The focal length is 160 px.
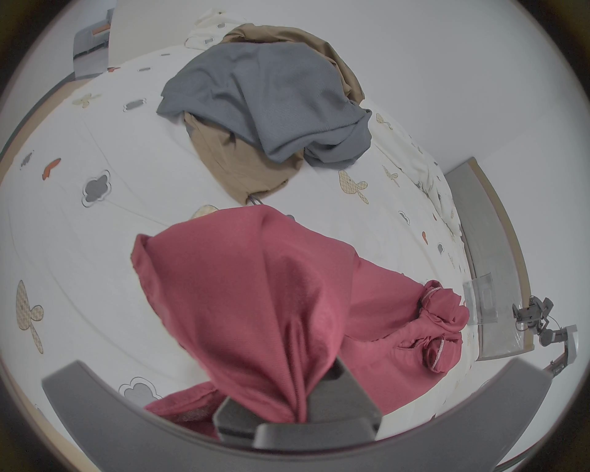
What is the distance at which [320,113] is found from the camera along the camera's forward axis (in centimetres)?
16.7

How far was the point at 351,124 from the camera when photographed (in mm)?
221

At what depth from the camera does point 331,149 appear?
0.708 ft

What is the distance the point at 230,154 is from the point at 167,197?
0.09 metres

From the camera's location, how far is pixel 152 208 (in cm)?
12.5

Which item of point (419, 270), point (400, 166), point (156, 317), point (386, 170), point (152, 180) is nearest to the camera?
point (156, 317)

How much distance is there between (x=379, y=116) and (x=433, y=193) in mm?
421

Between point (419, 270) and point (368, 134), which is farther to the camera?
point (419, 270)

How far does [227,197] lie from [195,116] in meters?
0.13

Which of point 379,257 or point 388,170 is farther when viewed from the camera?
point 388,170

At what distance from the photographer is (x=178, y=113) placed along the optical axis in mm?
156

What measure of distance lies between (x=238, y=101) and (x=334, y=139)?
0.457 feet

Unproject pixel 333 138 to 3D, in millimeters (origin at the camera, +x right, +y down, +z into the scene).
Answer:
(53, -134, 194)

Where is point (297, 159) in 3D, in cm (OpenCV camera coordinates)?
(0.4, -11.4, 22.2)

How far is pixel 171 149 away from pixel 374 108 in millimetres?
718

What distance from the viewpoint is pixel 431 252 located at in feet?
1.29

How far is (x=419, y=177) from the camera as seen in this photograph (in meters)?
0.56

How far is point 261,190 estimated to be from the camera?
0.17 metres

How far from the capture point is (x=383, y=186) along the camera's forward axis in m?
0.37

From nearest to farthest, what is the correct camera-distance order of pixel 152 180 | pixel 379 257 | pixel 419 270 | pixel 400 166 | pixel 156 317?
pixel 156 317 → pixel 152 180 → pixel 379 257 → pixel 419 270 → pixel 400 166

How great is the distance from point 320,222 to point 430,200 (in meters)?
0.74

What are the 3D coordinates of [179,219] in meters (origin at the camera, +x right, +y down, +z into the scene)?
(-0.113, -0.016, 0.135)

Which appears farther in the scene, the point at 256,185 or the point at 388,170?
the point at 388,170
